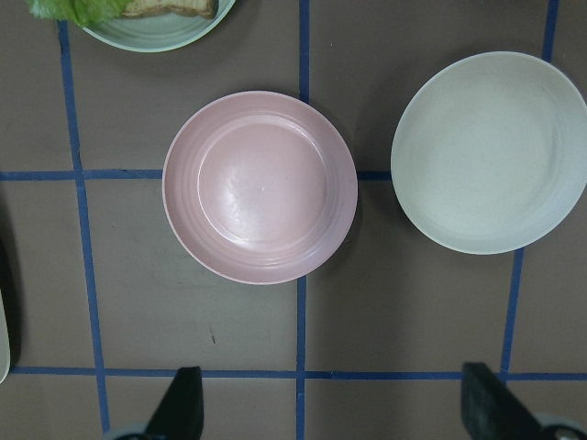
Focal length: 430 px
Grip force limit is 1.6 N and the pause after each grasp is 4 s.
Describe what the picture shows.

Seen from above, a pink plate and a white plate rest on a grey-brown surface with a grid of blue lines, with a partly visible plate of bread and lettuce at the top left and dark gripper fingers at the bottom.

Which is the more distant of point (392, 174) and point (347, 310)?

point (347, 310)

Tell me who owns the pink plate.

I can't tell who owns the pink plate from the photo.

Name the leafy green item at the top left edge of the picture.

It looks like a piece of lettuce.

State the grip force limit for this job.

The grip force limit is 1.6 N.

